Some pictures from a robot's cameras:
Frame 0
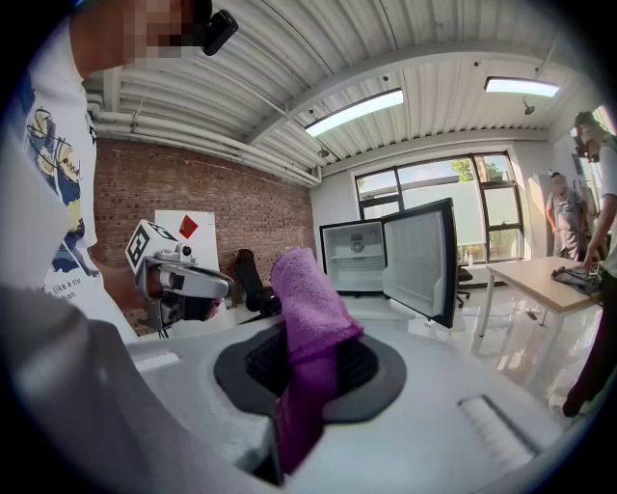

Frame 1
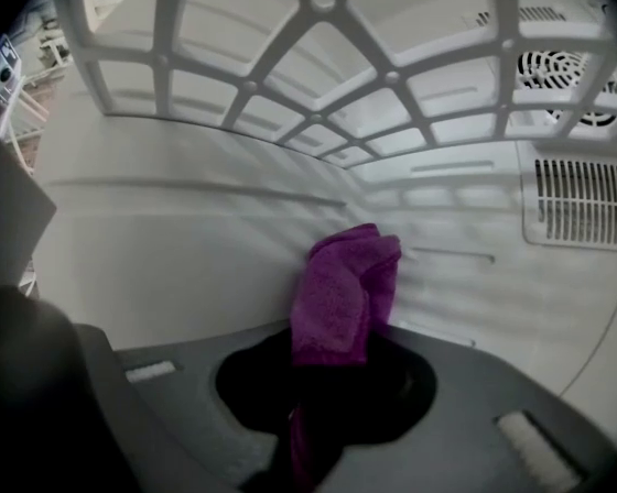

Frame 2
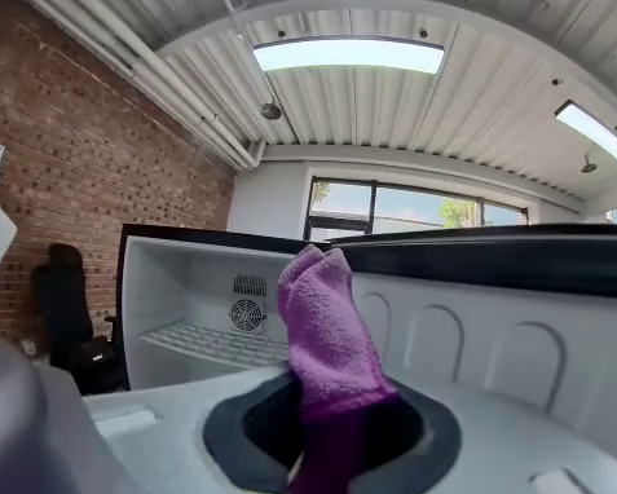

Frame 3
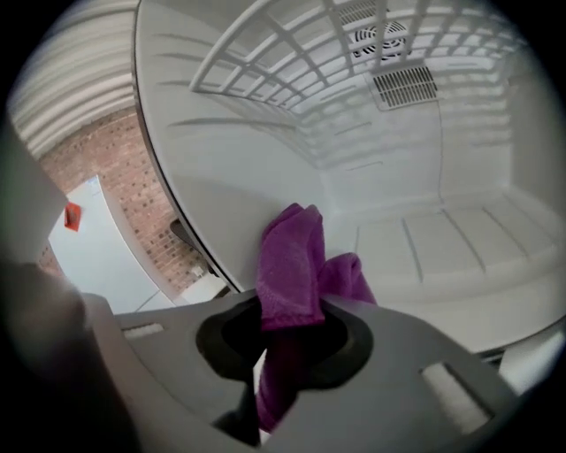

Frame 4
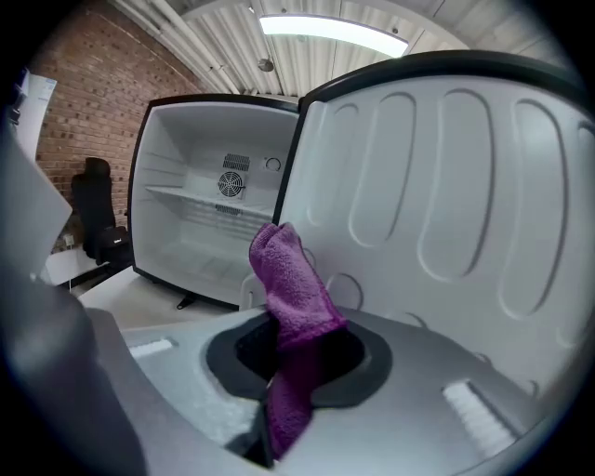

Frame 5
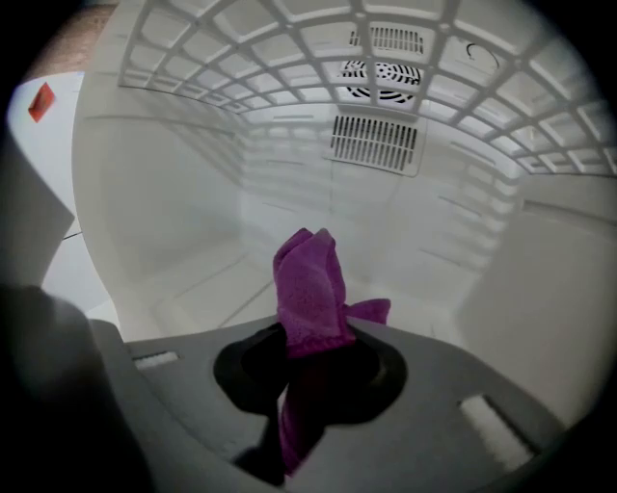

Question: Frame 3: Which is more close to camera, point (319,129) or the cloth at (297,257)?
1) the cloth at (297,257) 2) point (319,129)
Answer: 1

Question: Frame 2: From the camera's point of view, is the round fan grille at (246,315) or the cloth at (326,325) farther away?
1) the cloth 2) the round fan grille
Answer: 2

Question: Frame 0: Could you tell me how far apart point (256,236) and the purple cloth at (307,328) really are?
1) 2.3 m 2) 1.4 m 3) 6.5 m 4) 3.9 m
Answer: 1

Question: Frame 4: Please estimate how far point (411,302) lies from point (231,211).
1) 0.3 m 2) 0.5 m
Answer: 2

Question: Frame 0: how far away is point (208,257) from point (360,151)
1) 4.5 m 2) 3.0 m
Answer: 2

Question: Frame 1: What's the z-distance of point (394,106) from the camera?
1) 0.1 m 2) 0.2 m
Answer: 1

